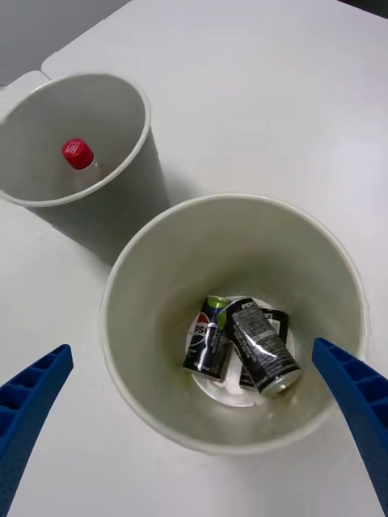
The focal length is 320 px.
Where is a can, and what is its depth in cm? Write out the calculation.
Location: (268, 363)
Opposite edges: (230, 304), (285, 389)
Span in the image = sqrt((285 - 230)**2 + (389 - 304)**2) = 101 px
Actual span ~ 11.3 cm
Depth = focal length * actual span / span in the image = 320 * 11.3 / 101 = 35.8 cm
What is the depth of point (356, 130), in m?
0.56
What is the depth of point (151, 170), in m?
0.39
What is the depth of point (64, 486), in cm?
41.6
